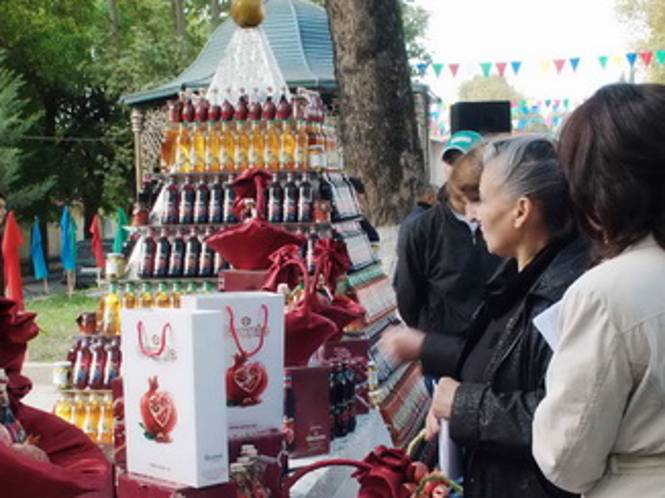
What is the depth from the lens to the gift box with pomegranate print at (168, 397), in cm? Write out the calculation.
Opposite edges: (172, 306), (177, 486)
Physical span across the view ~ 39.8 cm
Span in the image = sqrt((177 - 172)**2 + (486 - 306)**2) = 180 px
Focal length ~ 1100 px
Distance = focal length * physical span / span in the image = 1100 * 39.8 / 180 = 243.2 cm
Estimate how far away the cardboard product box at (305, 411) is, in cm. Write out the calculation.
Opposite edges: (306, 366), (311, 457)
Physical span across the view ~ 30.7 cm
Span in the image = sqrt((311 - 306)**2 + (457 - 366)**2) = 91 px
Distance = focal length * physical span / span in the image = 1100 * 30.7 / 91 = 371.1 cm
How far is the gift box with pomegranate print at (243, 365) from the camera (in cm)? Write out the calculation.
Opposite edges: (233, 292), (233, 440)
Physical span across the view ~ 39.7 cm
Span in the image = 440 - 292 = 148 px
Distance = focal length * physical span / span in the image = 1100 * 39.7 / 148 = 295.1 cm
